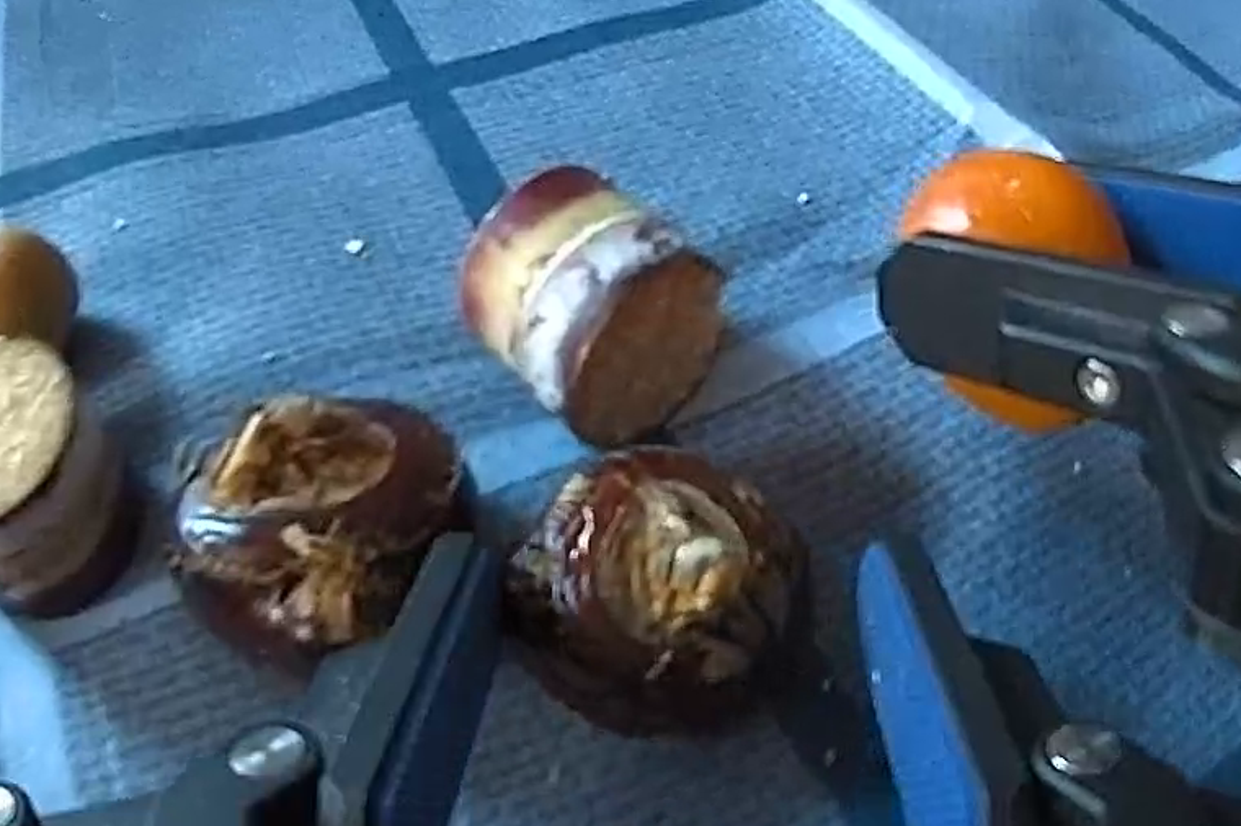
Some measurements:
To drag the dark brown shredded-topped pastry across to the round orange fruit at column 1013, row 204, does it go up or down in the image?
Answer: up
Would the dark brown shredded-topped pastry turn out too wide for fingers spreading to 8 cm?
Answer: nope
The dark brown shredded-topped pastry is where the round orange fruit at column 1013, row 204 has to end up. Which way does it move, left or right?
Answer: left
